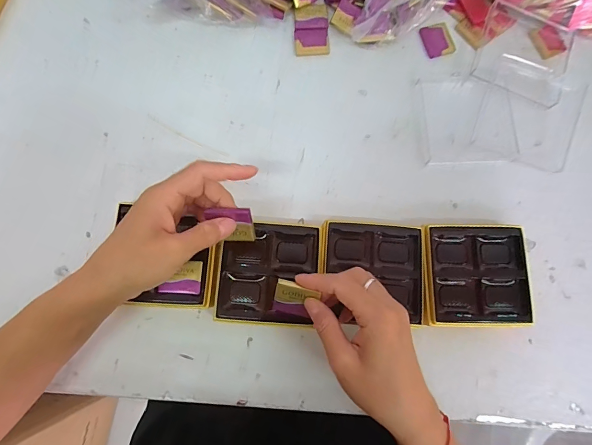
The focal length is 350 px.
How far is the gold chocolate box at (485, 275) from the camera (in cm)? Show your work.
Edges: (427, 274), (528, 274)
Physical span ≈ 10.1 cm
Span in pixels = 528 − 427 = 101 px
Depth = focal length × physical span ÷ span in pixels = 350 × 10.1 ÷ 101 = 35.0 cm
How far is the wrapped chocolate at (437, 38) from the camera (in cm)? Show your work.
Edges: (431, 25), (442, 56)
Physical span ≈ 3.8 cm
Span in pixels = √((442 − 431)² + (56 − 25)²) = 33 px
Depth = focal length × physical span ÷ span in pixels = 350 × 3.8 ÷ 33 = 40.3 cm
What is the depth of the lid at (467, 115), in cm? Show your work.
Edges: (420, 120), (513, 121)
Physical span ≈ 10.4 cm
Span in pixels = √((513 − 420)² + (121 − 120)²) = 93 px
Depth = focal length × physical span ÷ span in pixels = 350 × 10.4 ÷ 93 = 39.1 cm
